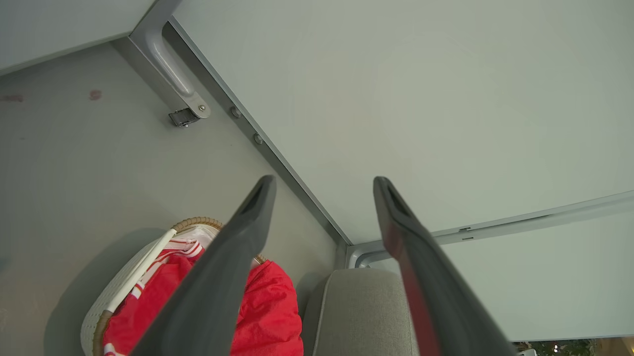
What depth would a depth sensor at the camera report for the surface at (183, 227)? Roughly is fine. 35 centimetres
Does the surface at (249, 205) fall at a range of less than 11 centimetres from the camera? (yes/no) yes
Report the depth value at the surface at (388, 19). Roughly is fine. 46 centimetres
